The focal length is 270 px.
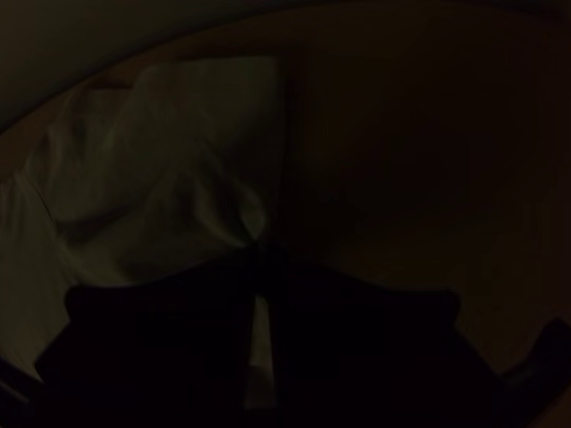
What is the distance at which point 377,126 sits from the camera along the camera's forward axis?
109 millimetres

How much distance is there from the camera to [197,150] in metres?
0.108

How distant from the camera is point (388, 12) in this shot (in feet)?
0.351

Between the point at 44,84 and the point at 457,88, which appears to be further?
the point at 44,84

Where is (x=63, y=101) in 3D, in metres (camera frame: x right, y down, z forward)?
(-0.169, -0.082, 0.143)

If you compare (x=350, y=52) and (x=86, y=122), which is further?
(x=86, y=122)

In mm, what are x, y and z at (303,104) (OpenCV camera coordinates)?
(8, -48, 114)

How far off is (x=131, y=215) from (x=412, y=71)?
151mm

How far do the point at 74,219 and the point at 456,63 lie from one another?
0.730 feet

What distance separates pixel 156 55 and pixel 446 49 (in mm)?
164

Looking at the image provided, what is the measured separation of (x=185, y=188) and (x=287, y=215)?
44mm

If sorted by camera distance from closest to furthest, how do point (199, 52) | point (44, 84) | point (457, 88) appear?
point (457, 88) → point (199, 52) → point (44, 84)

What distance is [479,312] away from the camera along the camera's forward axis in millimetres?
100

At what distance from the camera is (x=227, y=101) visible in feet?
0.345

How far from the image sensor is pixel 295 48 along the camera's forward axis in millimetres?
115

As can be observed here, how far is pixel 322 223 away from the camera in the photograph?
4.43 inches

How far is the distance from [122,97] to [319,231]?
136 mm

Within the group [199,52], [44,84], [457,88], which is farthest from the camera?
[44,84]

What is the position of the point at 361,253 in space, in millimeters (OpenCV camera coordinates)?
(31, 17, 110)

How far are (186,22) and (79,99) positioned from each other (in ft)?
0.305

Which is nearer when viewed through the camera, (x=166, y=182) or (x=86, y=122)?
(x=166, y=182)

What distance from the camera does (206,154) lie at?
107 millimetres

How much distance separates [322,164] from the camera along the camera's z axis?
0.113m
